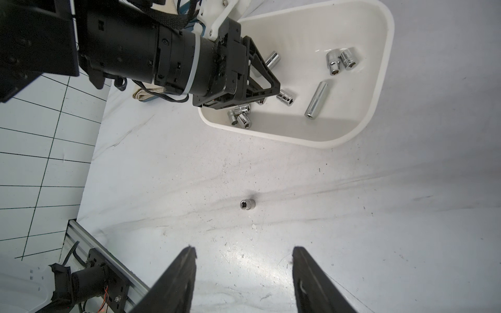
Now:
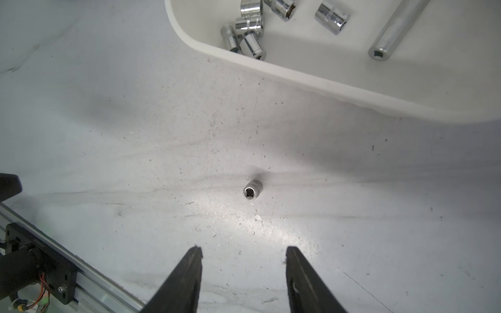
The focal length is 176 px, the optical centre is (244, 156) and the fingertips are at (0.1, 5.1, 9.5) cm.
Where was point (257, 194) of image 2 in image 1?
[249, 207]
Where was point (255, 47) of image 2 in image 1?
[245, 119]
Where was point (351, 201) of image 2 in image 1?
[312, 208]
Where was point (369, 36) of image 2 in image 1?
[305, 107]
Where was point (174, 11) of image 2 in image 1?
[201, 108]
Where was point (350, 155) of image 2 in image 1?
[306, 176]
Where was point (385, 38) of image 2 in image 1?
[310, 107]
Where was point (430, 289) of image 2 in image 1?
[378, 273]
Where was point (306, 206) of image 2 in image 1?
[284, 214]
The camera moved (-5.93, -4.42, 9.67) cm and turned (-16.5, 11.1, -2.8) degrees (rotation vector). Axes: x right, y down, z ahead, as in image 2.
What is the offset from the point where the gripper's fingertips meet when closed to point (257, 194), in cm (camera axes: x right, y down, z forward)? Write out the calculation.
In image 1: (249, 207)
Lens distortion: small
Corrected for the turn = (249, 207) rotated by (16.5, -11.1, 2.8) degrees = (214, 155)
Disparity in x = 214 - 257 = -43 px
Pixels from centre = 214 - 244 = -30 px
Depth = (focal length * move right - pixels from centre * move ahead) / disparity = (176 * (-5.93) - (-30) * 9.67) / (-43) = (-1043.68 - (-290.1)) / (-43) = -753.58 / (-43) = 17.5 cm
Right of the camera ≈ 1.3 cm
Down from the camera ≈ 3.5 cm
From the fingertips = (right, down, depth) - fingertips = (1.3, 3.5, 17.5) - (0.1, 5.1, 9.5) = (1.2, -1.6, 8.0) cm
Between the fingers? no
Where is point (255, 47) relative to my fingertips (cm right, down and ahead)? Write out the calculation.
In image 1: (245, 119)
Lens distortion: small
Corrected for the turn = (245, 119) rotated by (16.5, -11.1, 2.8) degrees = (212, 59)
Disparity in x = 212 - 255 = -43 px
Pixels from centre = 212 - 244 = -32 px
Depth = (focal length * move right - pixels from centre * move ahead) / disparity = (176 * (-5.93) - (-32) * 9.67) / (-43) = (-1043.68 - (-309.44)) / (-43) = -734.24 / (-43) = 17.1 cm
Right of the camera ≈ 1.1 cm
Down from the camera ≈ -10.0 cm
From the fingertips = (right, down, depth) - fingertips = (1.1, -10.0, 17.1) - (0.1, 5.1, 9.5) = (1.0, -15.1, 7.6) cm
Between the fingers? no
